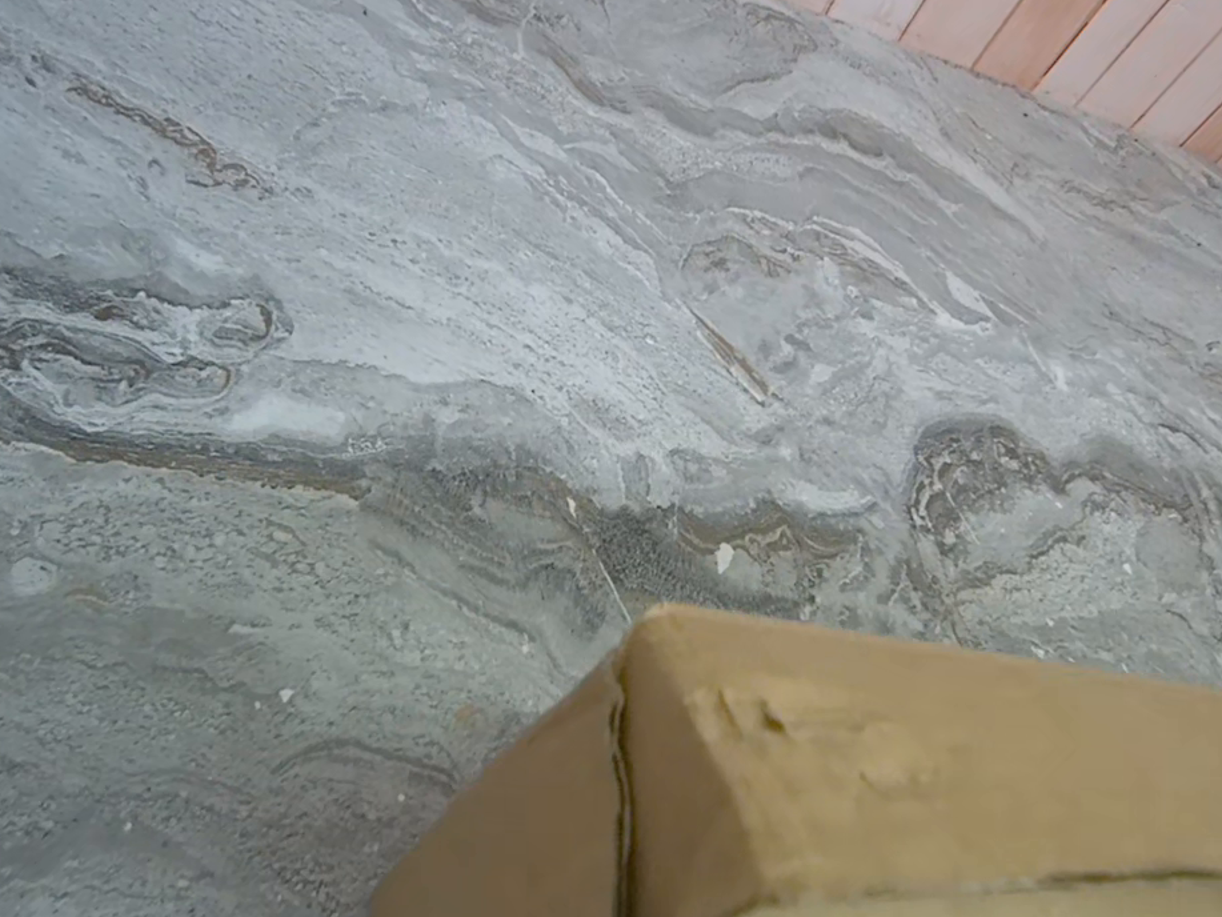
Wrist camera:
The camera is 26.4 centimetres above the table.
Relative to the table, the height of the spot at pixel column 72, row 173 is 0.0 centimetres.
